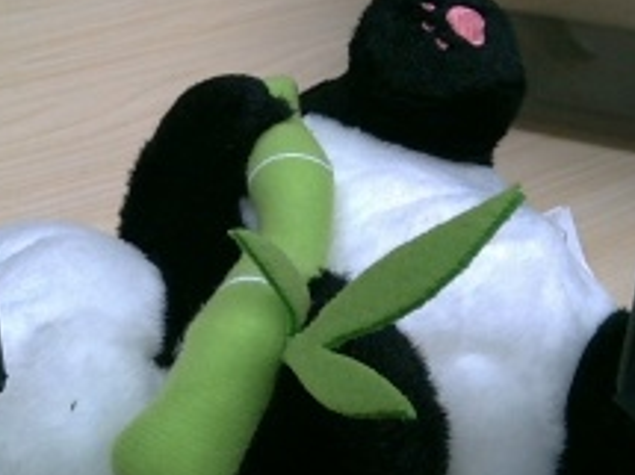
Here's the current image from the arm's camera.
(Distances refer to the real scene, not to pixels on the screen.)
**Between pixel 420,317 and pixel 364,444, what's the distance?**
0.034 metres.

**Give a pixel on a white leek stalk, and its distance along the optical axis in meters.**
Not in view.

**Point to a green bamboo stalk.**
252,311

